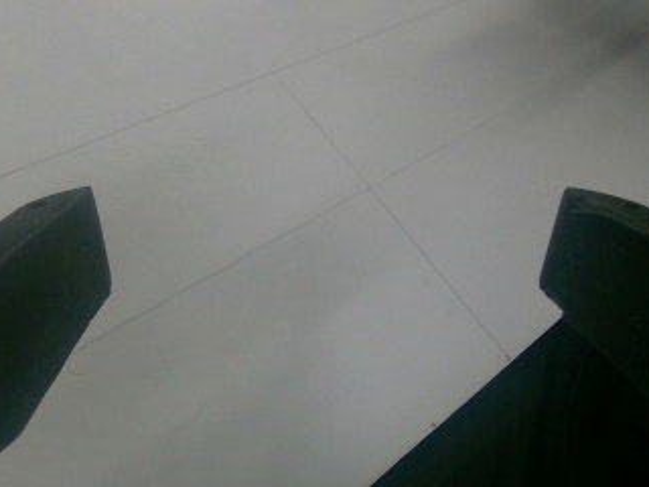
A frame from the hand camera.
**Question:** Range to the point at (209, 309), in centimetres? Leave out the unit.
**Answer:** 18.9

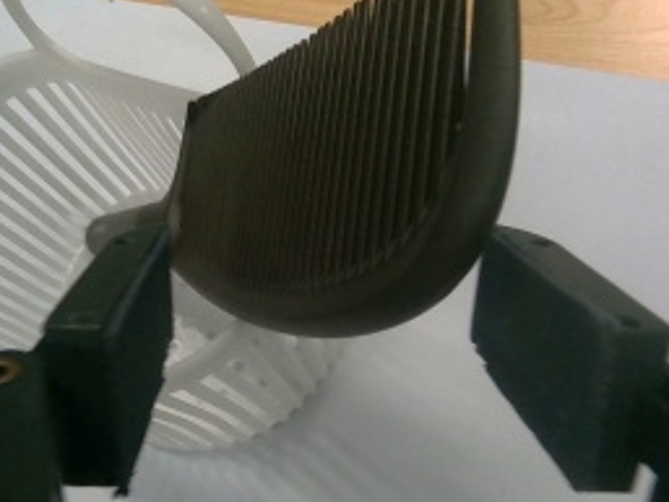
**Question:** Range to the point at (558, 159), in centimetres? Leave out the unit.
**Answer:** 22.7

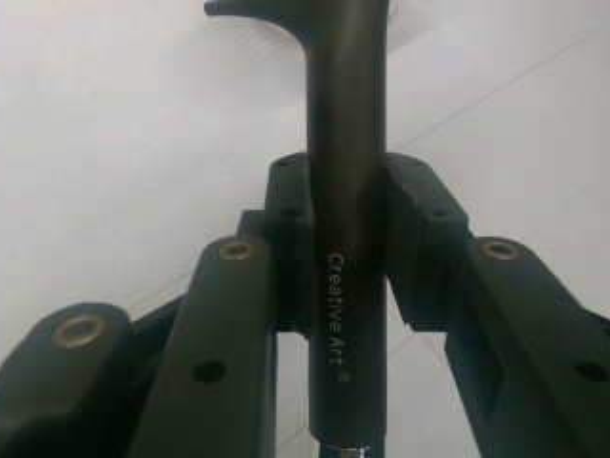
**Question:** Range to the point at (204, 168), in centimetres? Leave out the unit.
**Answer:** 24.6

